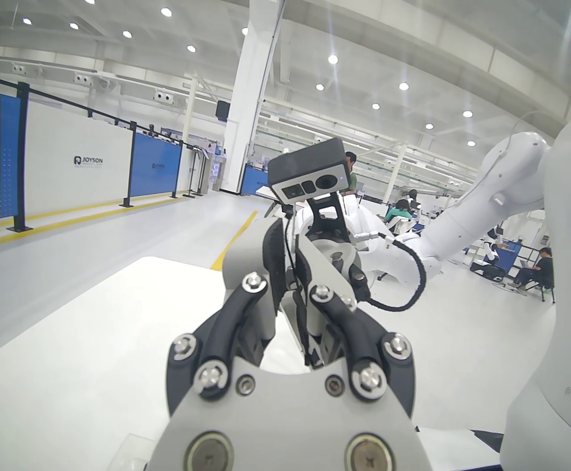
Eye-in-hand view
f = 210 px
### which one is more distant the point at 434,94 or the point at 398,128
the point at 398,128

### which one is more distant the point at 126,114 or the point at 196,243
the point at 126,114

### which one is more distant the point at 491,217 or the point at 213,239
the point at 213,239

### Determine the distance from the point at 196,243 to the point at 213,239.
0.30 m

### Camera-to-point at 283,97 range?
6.68 m

